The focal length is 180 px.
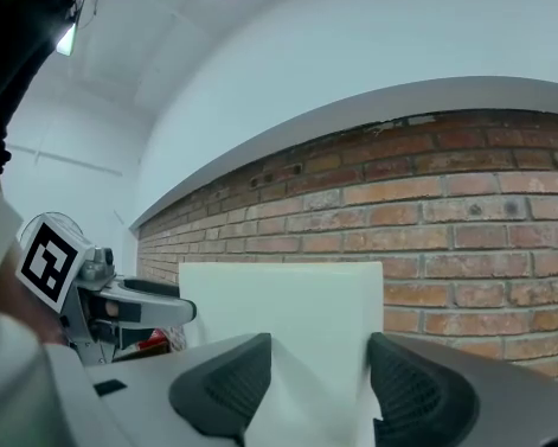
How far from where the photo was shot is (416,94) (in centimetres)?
25.9

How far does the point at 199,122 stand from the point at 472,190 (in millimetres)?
1089

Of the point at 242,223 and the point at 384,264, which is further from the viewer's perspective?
the point at 242,223

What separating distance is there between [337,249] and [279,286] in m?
0.35

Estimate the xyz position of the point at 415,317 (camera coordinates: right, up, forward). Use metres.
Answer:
(0.276, -0.190, 0.267)

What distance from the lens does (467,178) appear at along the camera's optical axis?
0.25m

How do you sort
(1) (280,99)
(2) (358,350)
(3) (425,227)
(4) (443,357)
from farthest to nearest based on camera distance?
(1) (280,99)
(3) (425,227)
(2) (358,350)
(4) (443,357)

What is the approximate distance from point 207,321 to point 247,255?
0.50 meters

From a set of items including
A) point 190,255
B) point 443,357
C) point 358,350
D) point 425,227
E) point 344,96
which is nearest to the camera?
point 443,357

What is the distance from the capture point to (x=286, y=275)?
0.321 ft

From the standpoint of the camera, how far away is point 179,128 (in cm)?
111.2

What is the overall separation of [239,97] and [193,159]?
31.8cm

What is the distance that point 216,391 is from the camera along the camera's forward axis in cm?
4.9

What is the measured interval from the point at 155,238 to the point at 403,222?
5.954ft

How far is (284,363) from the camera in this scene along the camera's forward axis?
0.292 ft

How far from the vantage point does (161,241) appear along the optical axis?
1.36m

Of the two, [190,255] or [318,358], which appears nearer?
[318,358]

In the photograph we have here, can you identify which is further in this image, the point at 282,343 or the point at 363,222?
the point at 363,222

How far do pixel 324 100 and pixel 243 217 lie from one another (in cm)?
47.1

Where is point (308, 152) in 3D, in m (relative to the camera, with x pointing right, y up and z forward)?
(0.087, 0.224, 0.543)

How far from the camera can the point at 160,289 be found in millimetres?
228

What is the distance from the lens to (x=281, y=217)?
1.843 feet

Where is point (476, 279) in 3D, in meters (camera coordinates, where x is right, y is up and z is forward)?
(0.377, -0.097, 0.205)
